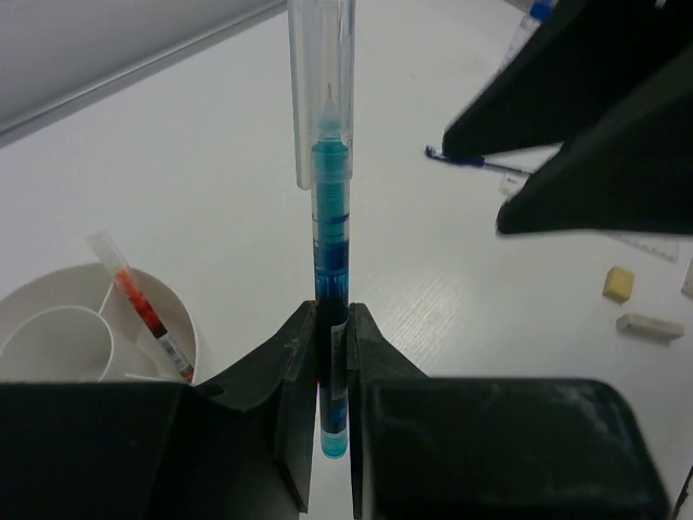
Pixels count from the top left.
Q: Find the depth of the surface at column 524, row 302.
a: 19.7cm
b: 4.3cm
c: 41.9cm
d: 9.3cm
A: c
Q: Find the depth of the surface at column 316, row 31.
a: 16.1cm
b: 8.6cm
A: b
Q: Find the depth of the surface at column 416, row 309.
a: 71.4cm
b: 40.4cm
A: b
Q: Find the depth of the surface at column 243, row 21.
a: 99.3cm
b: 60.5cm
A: b
